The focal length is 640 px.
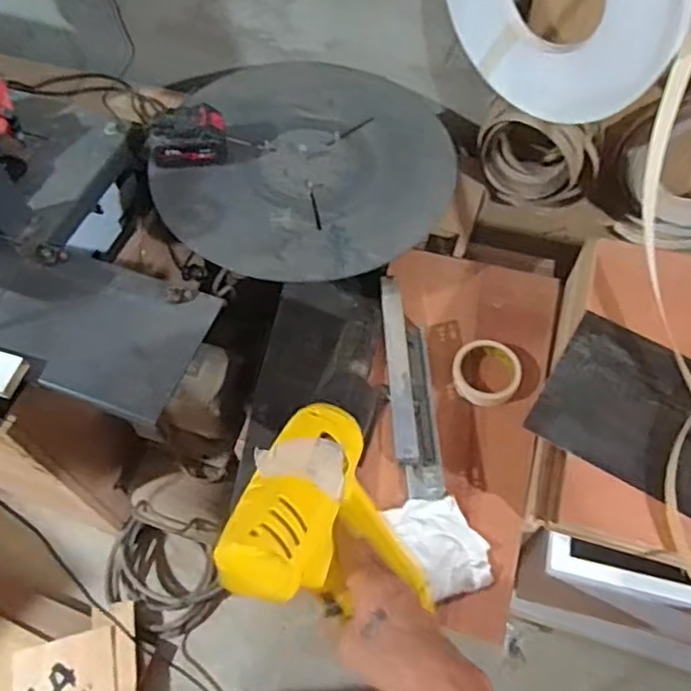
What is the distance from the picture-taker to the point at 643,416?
28.79 inches

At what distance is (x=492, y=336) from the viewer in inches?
38.08

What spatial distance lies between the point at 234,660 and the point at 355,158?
3.379ft

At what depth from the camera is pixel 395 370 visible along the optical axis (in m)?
0.909

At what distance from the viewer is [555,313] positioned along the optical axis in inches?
38.77

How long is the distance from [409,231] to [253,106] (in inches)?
14.15

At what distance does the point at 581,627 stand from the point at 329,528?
3.427 ft

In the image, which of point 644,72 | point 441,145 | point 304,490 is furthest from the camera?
point 441,145

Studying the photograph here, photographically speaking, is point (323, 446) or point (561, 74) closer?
point (323, 446)

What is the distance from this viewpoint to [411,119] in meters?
1.066

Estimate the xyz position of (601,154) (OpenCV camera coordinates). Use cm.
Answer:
(43.2, -32.2, 107.7)

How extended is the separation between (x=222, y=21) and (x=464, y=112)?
0.460 m

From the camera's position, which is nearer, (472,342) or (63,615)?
(472,342)

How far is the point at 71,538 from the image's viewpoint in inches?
53.84

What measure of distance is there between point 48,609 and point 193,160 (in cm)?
97.2

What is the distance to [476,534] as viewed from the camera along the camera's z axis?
2.669 feet

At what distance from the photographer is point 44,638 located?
1297 mm

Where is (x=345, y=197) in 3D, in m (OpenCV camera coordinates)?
(0.001, -0.227, 0.976)

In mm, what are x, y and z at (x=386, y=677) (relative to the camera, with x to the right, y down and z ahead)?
(29, 234, 450)

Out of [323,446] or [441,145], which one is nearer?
[323,446]

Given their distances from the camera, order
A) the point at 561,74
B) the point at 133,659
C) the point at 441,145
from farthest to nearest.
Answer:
the point at 133,659
the point at 441,145
the point at 561,74

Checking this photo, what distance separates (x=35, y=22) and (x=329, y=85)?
2.038 feet

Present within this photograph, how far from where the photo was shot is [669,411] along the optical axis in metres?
0.729
